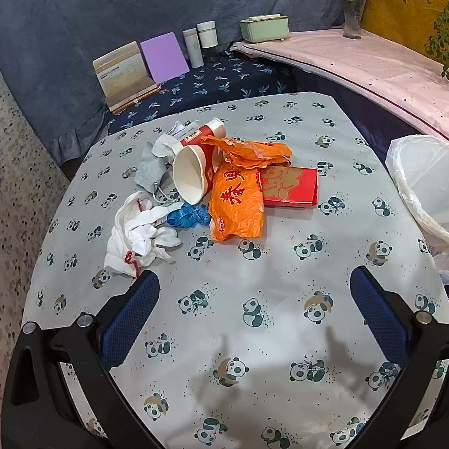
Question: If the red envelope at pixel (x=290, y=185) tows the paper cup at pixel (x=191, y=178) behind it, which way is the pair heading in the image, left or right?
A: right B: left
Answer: A

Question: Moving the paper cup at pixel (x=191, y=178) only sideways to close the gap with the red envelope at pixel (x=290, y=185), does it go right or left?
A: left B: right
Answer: B

